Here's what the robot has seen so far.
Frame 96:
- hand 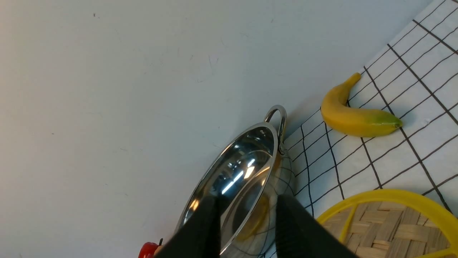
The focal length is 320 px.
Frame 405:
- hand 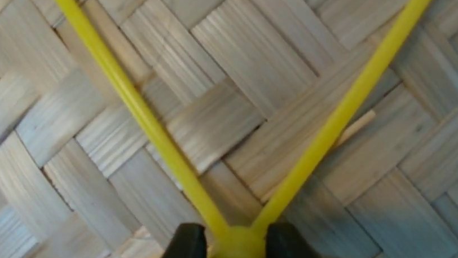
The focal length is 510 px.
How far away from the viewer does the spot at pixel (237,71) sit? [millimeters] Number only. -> 137
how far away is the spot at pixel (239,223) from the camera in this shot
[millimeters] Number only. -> 136
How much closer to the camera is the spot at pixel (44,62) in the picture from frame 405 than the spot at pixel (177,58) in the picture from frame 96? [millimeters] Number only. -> 429
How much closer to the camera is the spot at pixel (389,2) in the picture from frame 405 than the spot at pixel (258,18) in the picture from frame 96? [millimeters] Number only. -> 400
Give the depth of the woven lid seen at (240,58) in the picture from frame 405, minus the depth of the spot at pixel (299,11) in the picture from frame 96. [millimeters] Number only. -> -388
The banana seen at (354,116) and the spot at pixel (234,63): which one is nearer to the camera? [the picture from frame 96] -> banana seen at (354,116)
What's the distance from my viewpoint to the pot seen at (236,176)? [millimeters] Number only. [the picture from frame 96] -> 644
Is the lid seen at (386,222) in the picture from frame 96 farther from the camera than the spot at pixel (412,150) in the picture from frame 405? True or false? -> True.
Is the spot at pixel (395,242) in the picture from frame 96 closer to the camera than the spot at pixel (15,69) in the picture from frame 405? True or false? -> False.
